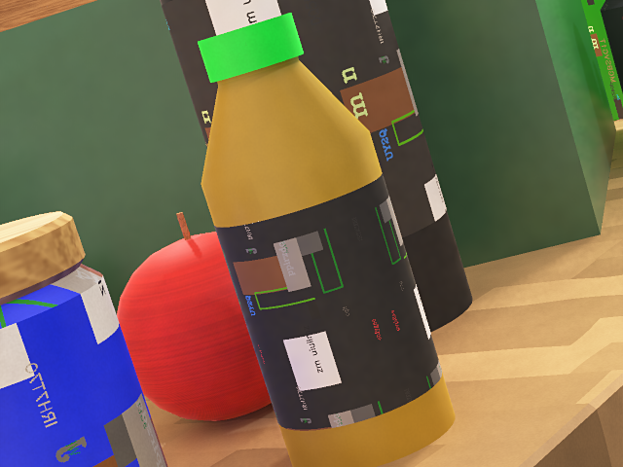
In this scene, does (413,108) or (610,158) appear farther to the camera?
(610,158)

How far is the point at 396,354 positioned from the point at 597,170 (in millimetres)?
309

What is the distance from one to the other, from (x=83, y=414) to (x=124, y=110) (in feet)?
1.063

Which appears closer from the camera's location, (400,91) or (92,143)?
(400,91)

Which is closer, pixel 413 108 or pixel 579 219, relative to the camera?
pixel 413 108

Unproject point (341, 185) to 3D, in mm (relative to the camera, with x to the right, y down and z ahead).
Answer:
(9, -14, 397)

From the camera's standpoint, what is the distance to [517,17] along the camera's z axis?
0.602 m

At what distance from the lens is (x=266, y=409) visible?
19.84 inches

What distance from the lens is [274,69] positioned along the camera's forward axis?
40.3 cm

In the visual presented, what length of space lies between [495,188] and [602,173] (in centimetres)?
10.8

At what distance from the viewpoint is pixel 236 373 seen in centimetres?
47.5

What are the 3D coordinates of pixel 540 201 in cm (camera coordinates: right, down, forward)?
(10.5, -1.4, 61.9)

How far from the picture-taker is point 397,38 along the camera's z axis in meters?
0.617

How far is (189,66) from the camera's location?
1.769 feet

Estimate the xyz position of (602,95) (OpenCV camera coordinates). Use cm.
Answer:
(18.3, -8.7, 85.1)

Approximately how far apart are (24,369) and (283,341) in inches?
3.50

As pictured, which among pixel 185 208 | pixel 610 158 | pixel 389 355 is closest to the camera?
pixel 389 355

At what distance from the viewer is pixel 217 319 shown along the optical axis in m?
0.471

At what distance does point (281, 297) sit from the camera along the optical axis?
40.1cm

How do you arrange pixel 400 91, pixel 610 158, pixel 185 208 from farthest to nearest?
pixel 610 158
pixel 185 208
pixel 400 91

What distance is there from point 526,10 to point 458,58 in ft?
0.121

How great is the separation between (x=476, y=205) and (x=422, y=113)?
50 mm

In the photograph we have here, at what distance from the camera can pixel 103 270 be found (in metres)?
0.679
